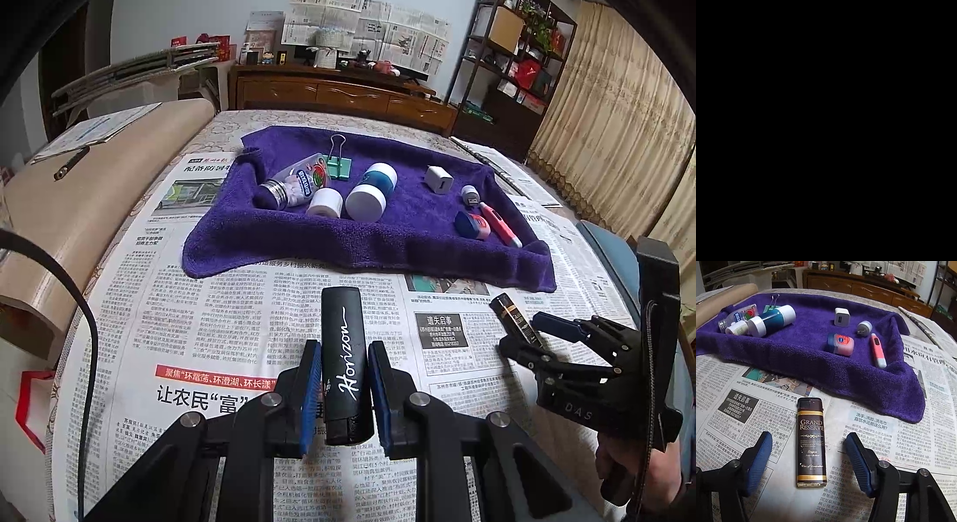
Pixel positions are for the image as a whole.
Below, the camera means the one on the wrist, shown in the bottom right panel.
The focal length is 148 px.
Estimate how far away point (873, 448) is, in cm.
11.6
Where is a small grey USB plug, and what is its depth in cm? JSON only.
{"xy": [864, 328], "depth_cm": 20.3}
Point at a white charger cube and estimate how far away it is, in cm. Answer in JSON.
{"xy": [841, 317], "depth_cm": 21.8}
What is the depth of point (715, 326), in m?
0.217
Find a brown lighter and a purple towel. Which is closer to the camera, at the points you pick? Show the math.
Brown lighter: pixel (811, 442), depth ≈ 11.2 cm
Purple towel: pixel (797, 354), depth ≈ 13.9 cm
Compare the depths: 11.2 < 13.9
Closer to the camera: brown lighter
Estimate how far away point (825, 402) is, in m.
0.145
